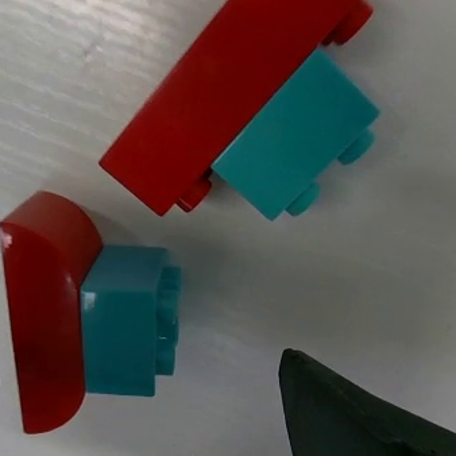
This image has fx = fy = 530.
gripper right or left of the cyan lego @ (316, 122)?
Answer: left
Horizontally, relative to the long red lego @ (274, 20), is the curved red lego @ (50, 238) left or right in the picture?
Answer: left
Considering only the image's vertical axis, to reach the cyan lego @ (316, 122), which way does the curved red lego @ (50, 238) need to move?
Answer: up
Does a forward move of 6.1 cm leave the gripper's fingertips short of the long red lego @ (274, 20)?
Answer: no
